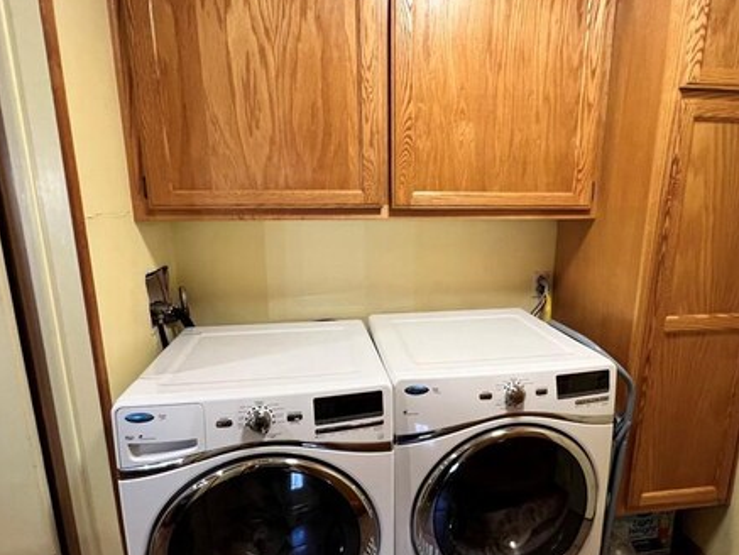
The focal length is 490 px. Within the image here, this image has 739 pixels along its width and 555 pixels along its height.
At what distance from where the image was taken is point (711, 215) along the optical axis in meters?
1.31

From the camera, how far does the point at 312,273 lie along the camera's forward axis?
1.82 metres

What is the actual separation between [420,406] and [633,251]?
2.57ft

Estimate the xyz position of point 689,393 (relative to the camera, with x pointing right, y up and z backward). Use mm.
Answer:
(1007, -364, -1423)

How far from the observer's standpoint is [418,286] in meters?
1.87

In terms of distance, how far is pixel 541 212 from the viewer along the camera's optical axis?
1554 millimetres

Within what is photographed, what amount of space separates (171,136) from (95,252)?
0.40 m

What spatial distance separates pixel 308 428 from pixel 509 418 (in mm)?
511

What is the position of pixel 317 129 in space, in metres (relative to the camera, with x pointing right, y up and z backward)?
(-0.14, 0.42, -1.44)

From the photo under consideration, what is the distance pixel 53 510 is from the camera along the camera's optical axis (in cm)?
124

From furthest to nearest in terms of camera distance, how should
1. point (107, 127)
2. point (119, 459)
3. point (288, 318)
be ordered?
point (288, 318) > point (107, 127) > point (119, 459)

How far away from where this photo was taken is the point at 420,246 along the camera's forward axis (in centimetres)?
184

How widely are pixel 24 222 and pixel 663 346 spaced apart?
5.46ft

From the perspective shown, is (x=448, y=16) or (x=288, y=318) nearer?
(x=448, y=16)

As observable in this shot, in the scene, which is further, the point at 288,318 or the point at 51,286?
the point at 288,318

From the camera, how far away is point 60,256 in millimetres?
1143

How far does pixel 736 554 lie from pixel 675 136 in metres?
1.44

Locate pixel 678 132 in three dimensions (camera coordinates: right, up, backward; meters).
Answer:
(0.84, 0.39, -1.26)

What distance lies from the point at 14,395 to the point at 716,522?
7.14ft

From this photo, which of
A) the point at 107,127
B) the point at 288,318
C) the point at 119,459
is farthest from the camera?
the point at 288,318

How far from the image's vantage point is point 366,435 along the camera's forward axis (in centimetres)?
117

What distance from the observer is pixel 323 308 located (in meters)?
1.84

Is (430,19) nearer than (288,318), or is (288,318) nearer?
(430,19)
